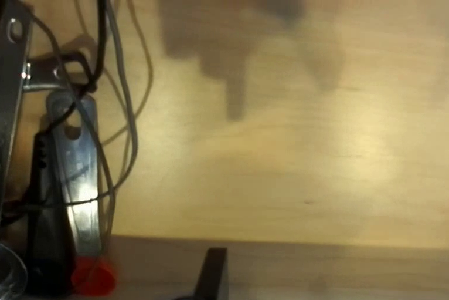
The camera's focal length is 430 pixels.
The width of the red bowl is 2.3cm.
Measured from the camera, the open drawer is 22.6cm away.
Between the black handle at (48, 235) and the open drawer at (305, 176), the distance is 13.2cm.
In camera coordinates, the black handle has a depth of 21.2cm.
